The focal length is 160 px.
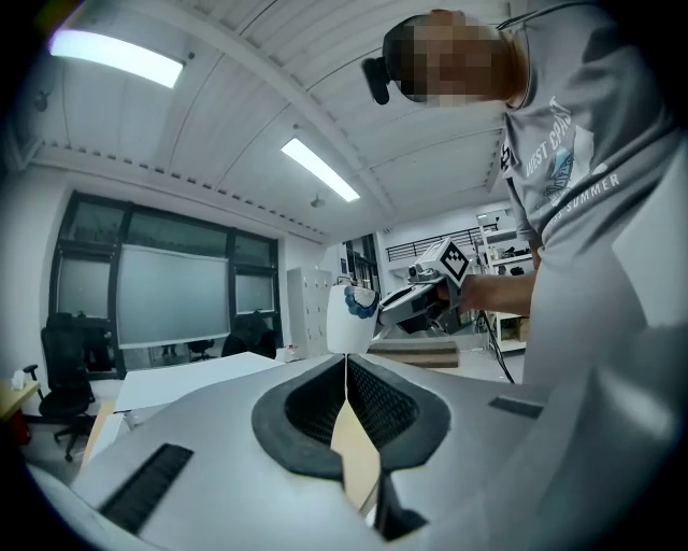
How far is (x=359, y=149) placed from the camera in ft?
5.56

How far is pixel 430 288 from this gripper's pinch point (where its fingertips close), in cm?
19.0

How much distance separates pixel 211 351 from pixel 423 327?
9.916 ft

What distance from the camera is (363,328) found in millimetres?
216

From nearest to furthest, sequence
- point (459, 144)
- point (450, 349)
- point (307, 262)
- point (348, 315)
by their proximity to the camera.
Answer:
point (348, 315) < point (459, 144) < point (450, 349) < point (307, 262)

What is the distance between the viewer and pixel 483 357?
1.95 meters

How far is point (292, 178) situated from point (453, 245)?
2436mm

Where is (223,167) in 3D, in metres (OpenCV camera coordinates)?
(-1.553, -1.377, 1.553)

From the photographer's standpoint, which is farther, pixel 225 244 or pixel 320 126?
pixel 225 244

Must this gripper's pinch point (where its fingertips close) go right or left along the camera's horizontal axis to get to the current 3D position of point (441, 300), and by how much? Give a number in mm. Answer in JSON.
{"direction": "right", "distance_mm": 158}

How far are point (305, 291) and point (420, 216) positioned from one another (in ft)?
8.86

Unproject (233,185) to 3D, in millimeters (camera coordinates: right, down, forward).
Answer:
(-1621, -1310, 1921)

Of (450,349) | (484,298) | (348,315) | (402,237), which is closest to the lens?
(348,315)

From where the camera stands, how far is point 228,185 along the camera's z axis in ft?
6.21

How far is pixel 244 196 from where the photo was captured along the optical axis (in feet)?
7.28

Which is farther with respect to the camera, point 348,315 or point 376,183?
point 376,183

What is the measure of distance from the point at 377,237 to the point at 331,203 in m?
3.84

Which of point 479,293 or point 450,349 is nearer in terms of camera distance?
point 479,293

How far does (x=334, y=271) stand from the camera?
4414 millimetres

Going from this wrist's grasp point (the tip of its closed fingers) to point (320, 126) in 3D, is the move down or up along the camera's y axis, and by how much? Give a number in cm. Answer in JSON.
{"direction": "up", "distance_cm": 140.4}

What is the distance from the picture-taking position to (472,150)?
1.57m

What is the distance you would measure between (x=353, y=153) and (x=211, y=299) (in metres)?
2.88

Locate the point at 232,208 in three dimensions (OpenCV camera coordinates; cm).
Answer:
(-178.3, -106.8, 217.5)

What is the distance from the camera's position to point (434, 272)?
0.836 feet

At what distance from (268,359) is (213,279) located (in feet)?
8.28

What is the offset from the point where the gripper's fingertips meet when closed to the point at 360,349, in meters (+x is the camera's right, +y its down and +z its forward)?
(0.014, 0.053, 0.111)

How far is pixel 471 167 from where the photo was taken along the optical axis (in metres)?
1.90
